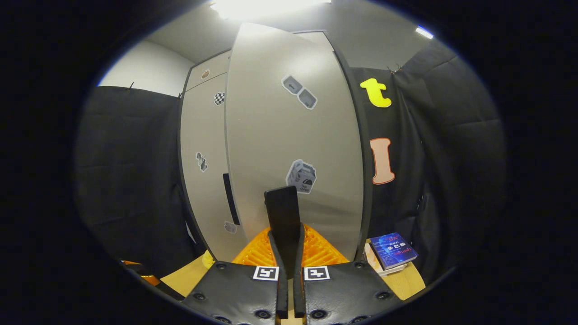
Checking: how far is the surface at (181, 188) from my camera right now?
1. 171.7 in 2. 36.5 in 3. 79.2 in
2

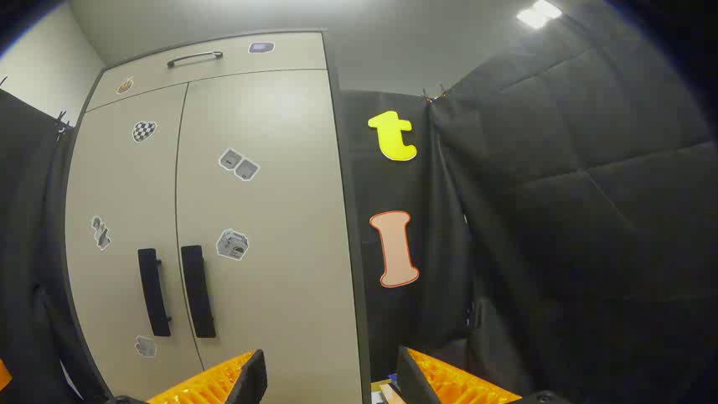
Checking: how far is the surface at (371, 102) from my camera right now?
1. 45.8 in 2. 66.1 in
1

